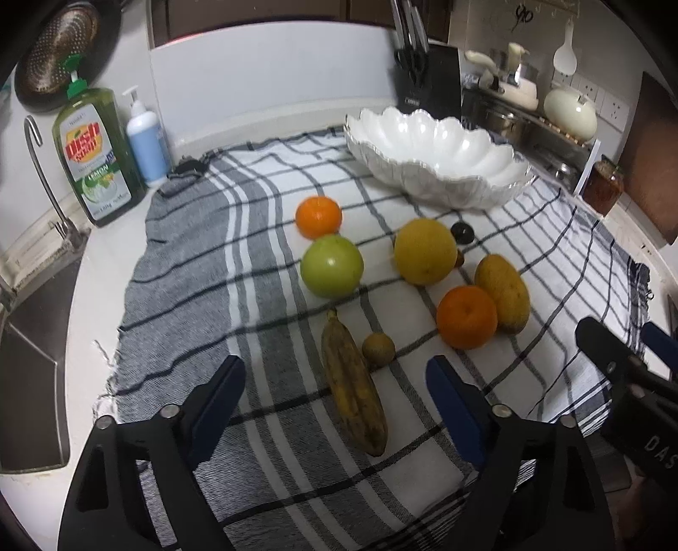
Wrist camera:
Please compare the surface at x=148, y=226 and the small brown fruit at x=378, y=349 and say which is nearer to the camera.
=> the small brown fruit at x=378, y=349
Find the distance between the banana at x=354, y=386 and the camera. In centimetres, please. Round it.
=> 14cm
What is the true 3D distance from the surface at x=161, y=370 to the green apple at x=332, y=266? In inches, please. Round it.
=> 6in
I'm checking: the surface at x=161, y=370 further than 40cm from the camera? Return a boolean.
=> false
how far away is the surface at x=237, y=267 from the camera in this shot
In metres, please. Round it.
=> 0.23m
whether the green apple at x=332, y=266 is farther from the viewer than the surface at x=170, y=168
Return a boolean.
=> false
